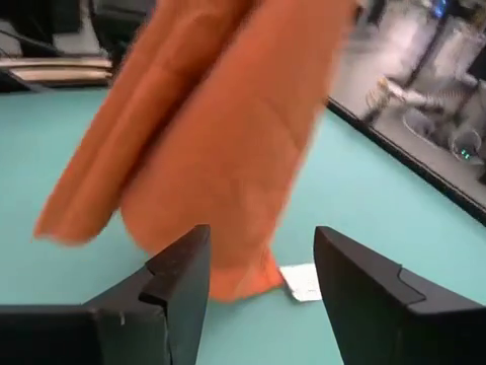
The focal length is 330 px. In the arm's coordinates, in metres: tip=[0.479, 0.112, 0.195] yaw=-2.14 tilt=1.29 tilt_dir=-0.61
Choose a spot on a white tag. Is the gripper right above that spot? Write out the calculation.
White tag: at (300, 274)
Going straight down, the gripper lands: below the image
Offset right in the image ~ 0.088 m
Offset up in the image ~ 0.137 m
Image right, in the arm's axes = (cos(yaw), sin(yaw)) = (cos(-2.14), sin(-2.14)) = (-0.539, -0.842)
Image up, in the arm's axes = (-sin(yaw), cos(yaw)) = (0.842, -0.539)
Move = offset right * image right + offset up * image up = 0.088 * (-0.539, -0.842) + 0.137 * (0.842, -0.539) = (0.068, -0.148) m
Goal = tip + move = (0.479, 0.112) + (0.068, -0.148) = (0.547, -0.036) m
Length of the move = sqrt(0.068**2 + (-0.148)**2) = 0.163 m
Lined up (within 0.02 m)? 0.163 >= 0.02, so no
